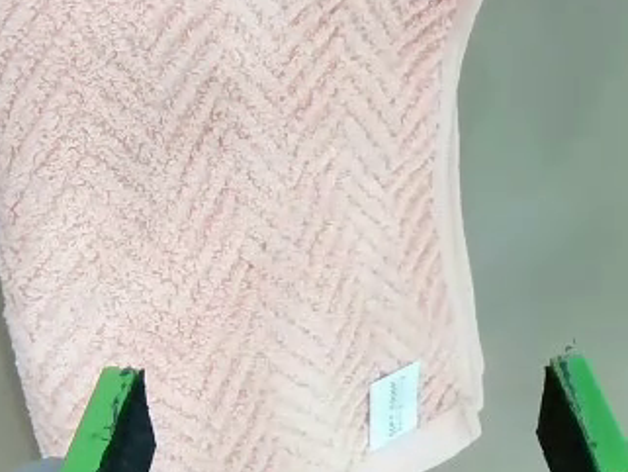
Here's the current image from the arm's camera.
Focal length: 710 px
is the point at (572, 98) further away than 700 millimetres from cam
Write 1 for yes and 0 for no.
0
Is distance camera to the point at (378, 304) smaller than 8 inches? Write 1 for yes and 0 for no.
0
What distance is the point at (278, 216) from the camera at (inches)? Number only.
10.7
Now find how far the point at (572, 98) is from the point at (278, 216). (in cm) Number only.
23.7
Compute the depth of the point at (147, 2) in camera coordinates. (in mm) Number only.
224
